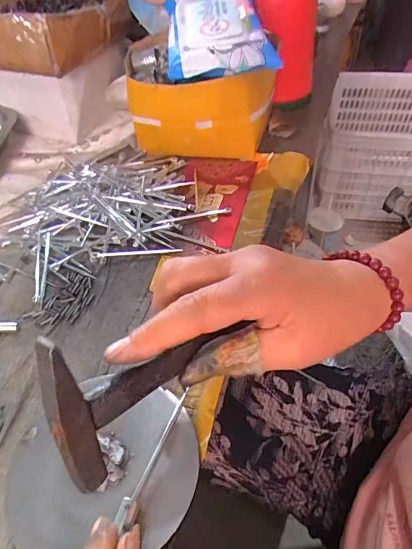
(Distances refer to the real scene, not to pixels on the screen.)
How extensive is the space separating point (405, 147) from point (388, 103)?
55.2 cm

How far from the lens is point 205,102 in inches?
16.97

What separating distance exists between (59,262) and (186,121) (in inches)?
8.49

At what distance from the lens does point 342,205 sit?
1320 millimetres

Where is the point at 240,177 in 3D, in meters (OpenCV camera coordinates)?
(0.040, -0.113, 0.467)

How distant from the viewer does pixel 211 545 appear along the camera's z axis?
674 mm

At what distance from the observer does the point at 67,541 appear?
23.6 cm

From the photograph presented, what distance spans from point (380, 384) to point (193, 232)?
10.91 inches

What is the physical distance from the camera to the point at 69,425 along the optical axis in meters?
0.174

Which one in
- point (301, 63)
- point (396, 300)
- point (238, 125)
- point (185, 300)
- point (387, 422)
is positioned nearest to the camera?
point (185, 300)

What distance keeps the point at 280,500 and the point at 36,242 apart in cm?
38.6

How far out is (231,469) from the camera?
1.385 feet

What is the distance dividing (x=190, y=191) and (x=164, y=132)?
0.088 m

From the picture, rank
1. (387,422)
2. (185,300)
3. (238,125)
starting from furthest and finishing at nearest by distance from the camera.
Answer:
(238,125), (387,422), (185,300)

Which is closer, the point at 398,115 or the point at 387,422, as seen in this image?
the point at 387,422

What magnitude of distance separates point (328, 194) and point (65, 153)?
95.4cm

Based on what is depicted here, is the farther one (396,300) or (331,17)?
(331,17)

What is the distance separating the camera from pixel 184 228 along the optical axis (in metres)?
0.414

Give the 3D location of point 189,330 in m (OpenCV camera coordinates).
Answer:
(-0.008, 0.028, 0.197)

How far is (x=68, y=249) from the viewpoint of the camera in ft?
1.364

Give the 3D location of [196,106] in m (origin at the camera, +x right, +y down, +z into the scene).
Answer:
(-0.010, -0.183, 0.439)

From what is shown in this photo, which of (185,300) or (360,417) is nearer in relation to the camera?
(185,300)

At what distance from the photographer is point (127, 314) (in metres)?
0.358
